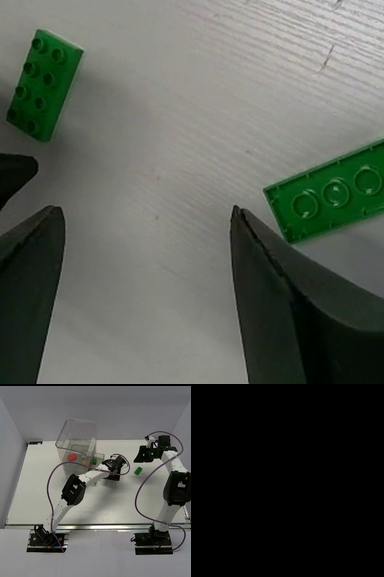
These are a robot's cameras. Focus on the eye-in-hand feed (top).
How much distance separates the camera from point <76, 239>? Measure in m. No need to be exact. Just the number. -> 0.32
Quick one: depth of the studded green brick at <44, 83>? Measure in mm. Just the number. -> 296
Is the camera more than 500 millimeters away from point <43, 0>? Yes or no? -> no
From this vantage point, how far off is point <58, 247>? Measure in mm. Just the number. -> 142
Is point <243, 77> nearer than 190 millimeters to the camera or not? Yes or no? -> no
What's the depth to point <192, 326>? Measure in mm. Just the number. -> 296
